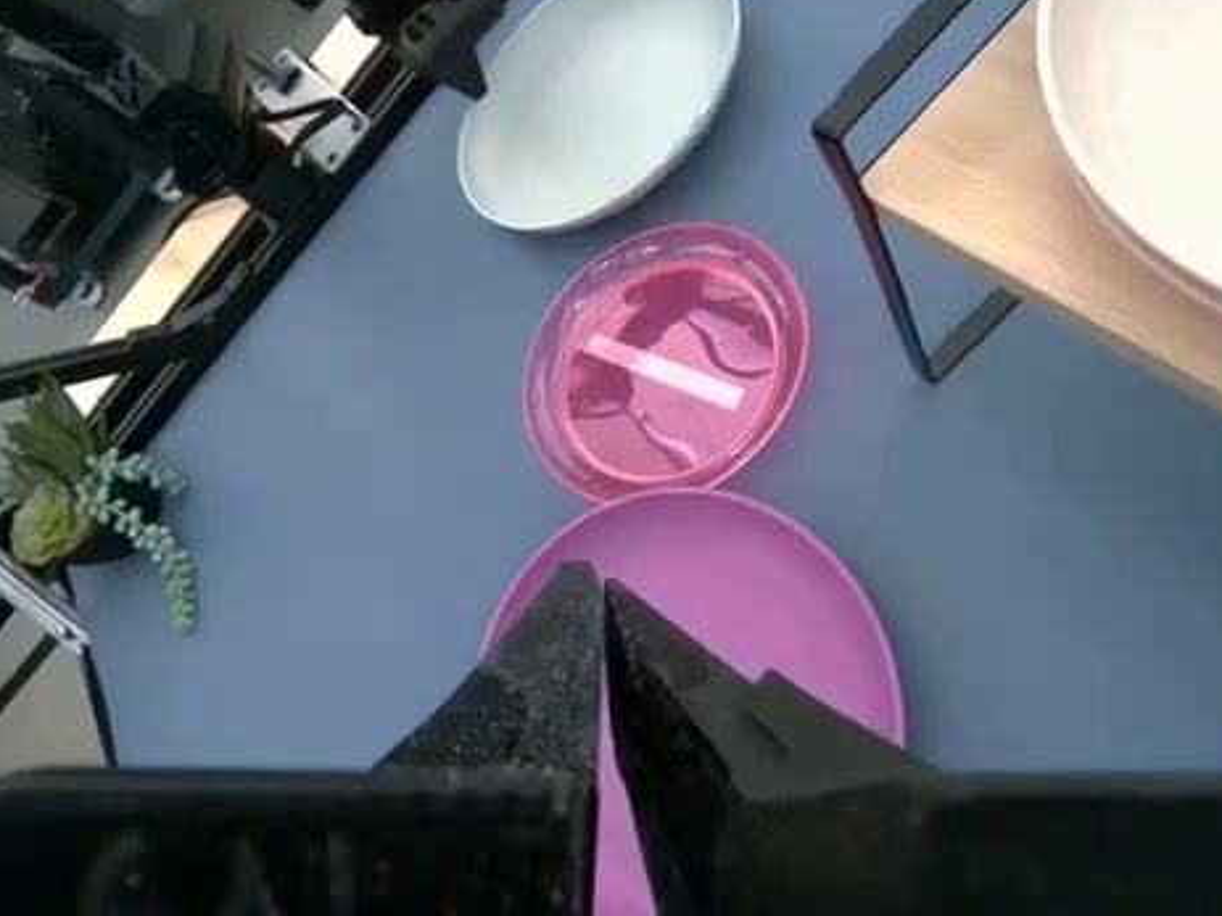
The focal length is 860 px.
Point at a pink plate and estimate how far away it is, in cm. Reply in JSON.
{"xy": [671, 344], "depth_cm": 44.8}
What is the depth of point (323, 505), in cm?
56.0
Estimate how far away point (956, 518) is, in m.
0.345
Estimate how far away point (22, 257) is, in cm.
264.2
